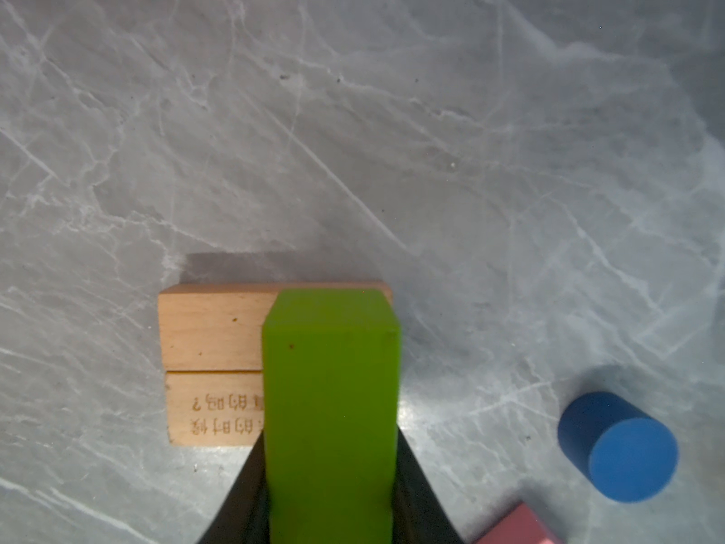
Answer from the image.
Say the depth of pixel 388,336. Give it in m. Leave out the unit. 0.067
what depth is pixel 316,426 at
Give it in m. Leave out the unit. 0.068
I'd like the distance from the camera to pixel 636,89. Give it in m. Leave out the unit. 0.111
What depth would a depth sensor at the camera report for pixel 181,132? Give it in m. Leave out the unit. 0.097
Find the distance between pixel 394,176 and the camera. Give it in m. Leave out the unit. 0.107
